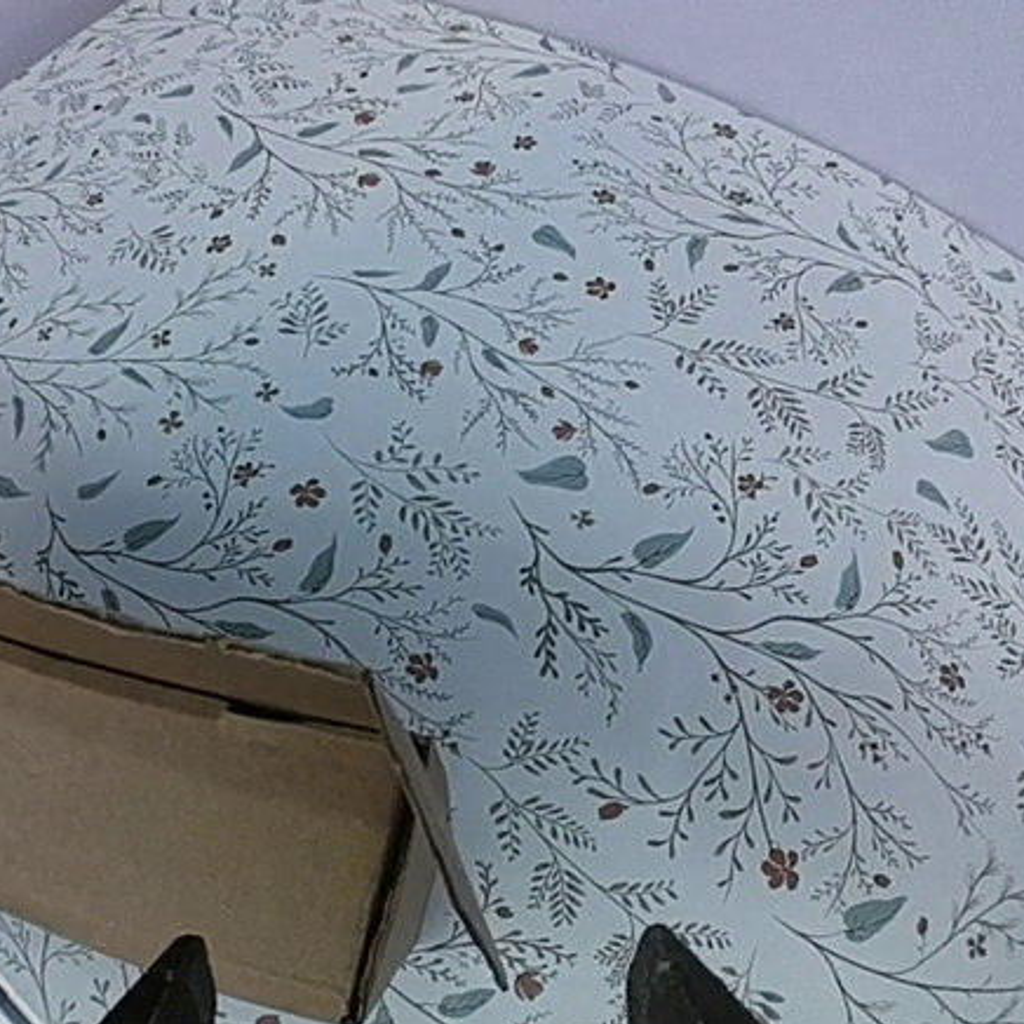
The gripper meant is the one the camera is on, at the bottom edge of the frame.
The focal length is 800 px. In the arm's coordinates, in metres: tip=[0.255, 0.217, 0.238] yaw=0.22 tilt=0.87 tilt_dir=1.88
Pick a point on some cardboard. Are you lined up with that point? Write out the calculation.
Cardboard: at (116, 780)
Going straight down, the gripper lands at: (477, 924)
Gap right in the picture ≈ -0.069 m
Gap up in the picture ≈ 0.033 m
Picture right, in the arm's axes = (cos(yaw), sin(yaw)) = (cos(0.22), sin(0.22)) = (0.976, 0.218)
Picture up, in the arm's axes = (-sin(yaw), cos(yaw)) = (-0.218, 0.976)
Move = gap right * picture right + gap up * picture up = -0.069 * (0.976, 0.218) + 0.033 * (-0.218, 0.976) = (-0.075, 0.017) m
Target = tip + move = (0.255, 0.217) + (-0.075, 0.017) = (0.180, 0.234) m
Length of the move = sqrt((-0.075)^2 + 0.017^2) = 0.077 m
Lined up (within 0.02 m)? 0.077 >= 0.02, so no
